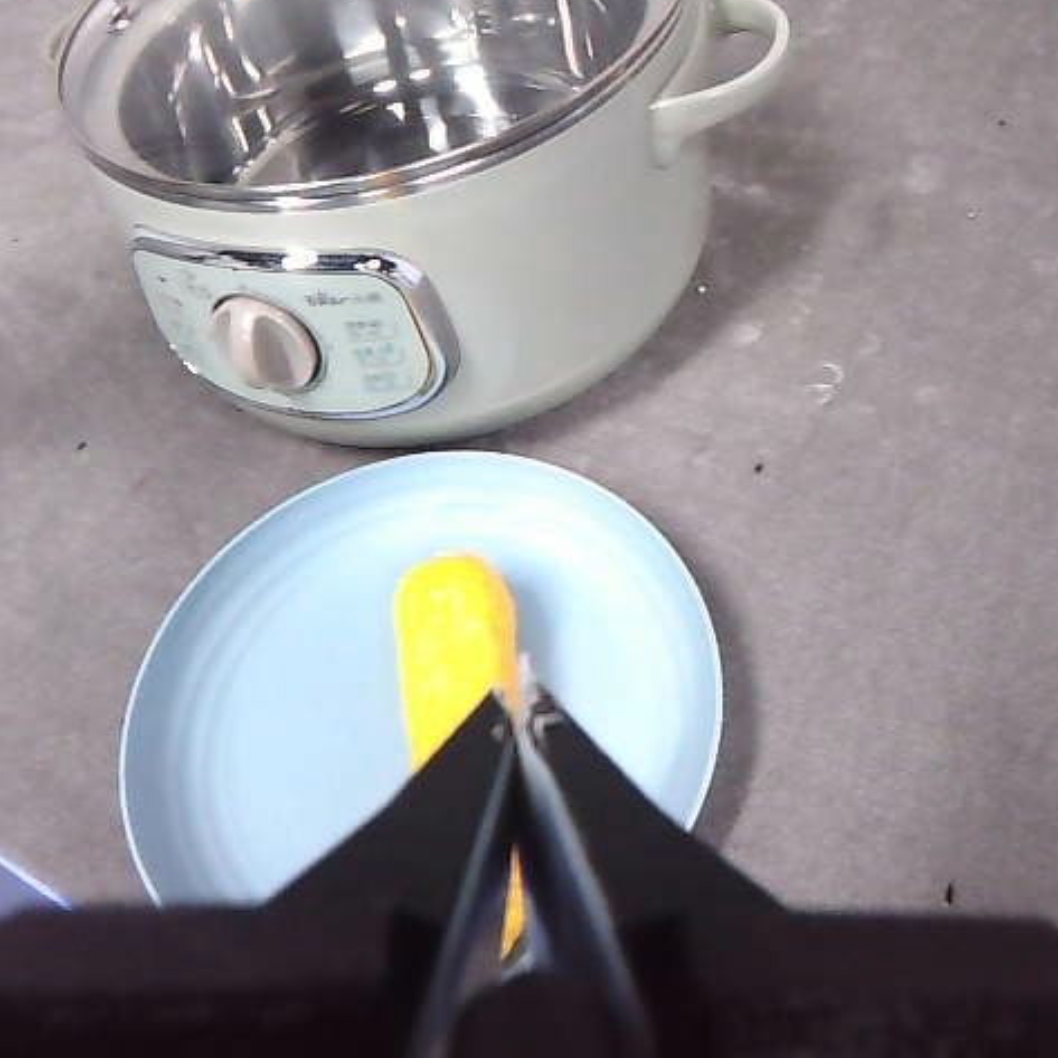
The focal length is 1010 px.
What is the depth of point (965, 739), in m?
0.319
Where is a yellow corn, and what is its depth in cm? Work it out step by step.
Pixel: (452, 609)
Endpoints: (398, 665), (516, 653)
Size in pixels = sqrt((516 - 398)**2 + (665 - 653)**2) = 119 px
Real size ~ 3.9 cm
Distance = focal length * real size / size in pixels = 1010 * 3.9 / 119 = 33.1 cm
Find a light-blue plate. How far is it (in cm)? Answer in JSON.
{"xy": [265, 745], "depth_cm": 35.3}
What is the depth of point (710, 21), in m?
0.363
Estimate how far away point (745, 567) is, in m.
0.369
